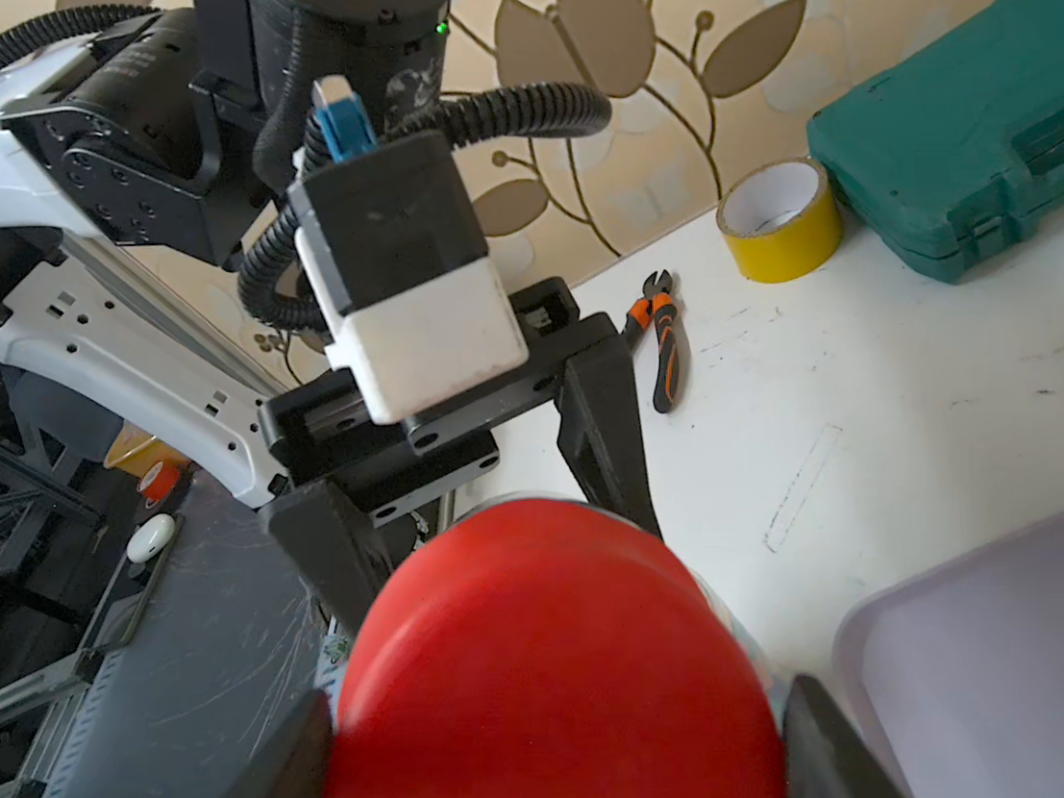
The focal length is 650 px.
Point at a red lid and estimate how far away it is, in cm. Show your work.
Position in the image: (559, 774)
Edges: (338, 724), (774, 724)
Span in pixels = 774 - 338 = 436 px
Real span ~ 5.5 cm
Distance = focal length * real span / span in pixels = 650 * 5.5 / 436 = 8.2 cm
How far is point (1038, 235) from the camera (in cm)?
41.9
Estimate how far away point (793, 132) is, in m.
0.664
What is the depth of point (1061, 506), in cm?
32.2
